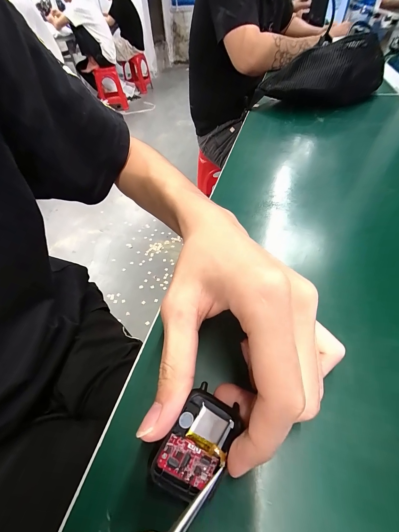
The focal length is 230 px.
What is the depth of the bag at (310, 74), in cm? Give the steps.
Edge pixels: (255, 89), (382, 80)
Physical size ≈ 26.4 cm
Size in the image = sqrt((382 - 255)^2 + (89 - 80)^2) = 127 px
Depth = focal length * physical size / size in the image = 230 * 26.4 / 127 = 47.8 cm
